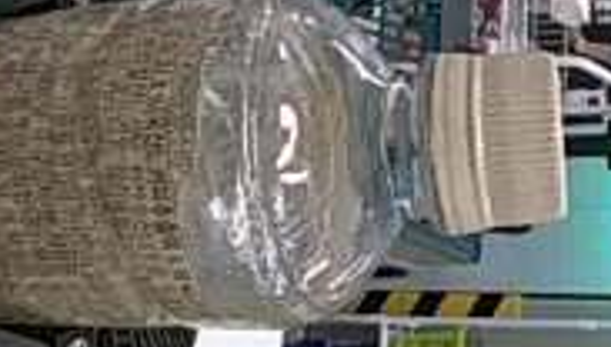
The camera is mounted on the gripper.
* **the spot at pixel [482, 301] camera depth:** 226 centimetres
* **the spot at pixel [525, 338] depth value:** 217 centimetres
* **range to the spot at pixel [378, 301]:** 241 centimetres
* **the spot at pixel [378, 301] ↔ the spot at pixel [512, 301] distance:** 45 centimetres
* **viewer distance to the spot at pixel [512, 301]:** 222 centimetres
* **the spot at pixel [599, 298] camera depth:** 213 centimetres
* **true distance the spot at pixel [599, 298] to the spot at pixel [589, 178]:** 39 centimetres
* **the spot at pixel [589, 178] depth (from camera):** 222 centimetres
